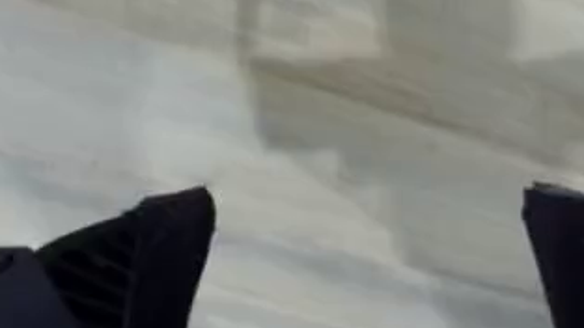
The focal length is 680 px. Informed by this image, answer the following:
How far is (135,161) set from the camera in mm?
409

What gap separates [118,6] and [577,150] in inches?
10.66

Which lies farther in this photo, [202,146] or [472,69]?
[202,146]

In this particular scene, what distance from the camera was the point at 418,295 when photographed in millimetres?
422

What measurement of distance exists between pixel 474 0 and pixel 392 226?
0.140 m

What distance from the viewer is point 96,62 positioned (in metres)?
0.391

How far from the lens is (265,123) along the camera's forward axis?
1.296 feet

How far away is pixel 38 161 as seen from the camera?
16.28 inches

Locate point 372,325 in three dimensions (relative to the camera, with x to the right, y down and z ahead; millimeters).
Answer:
(51, 103, 432)

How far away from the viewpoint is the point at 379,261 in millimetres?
417

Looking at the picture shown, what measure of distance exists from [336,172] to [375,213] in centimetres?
3.5

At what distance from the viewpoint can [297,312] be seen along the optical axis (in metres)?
0.433

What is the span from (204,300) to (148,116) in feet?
0.398

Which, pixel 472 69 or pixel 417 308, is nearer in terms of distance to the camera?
pixel 472 69

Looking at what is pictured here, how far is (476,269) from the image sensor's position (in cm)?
41.4

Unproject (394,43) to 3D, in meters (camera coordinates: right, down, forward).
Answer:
(0.057, -0.067, 0.374)

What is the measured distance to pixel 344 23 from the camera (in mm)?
373

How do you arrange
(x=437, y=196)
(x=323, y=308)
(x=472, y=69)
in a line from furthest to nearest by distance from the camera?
(x=323, y=308) > (x=437, y=196) > (x=472, y=69)

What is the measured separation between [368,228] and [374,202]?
17mm

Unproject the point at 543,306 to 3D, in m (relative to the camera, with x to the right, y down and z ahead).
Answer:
(0.159, 0.090, 0.418)

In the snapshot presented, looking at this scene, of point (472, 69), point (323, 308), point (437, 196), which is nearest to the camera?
point (472, 69)

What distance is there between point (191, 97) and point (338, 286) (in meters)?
0.146

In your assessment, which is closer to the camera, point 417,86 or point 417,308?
point 417,86
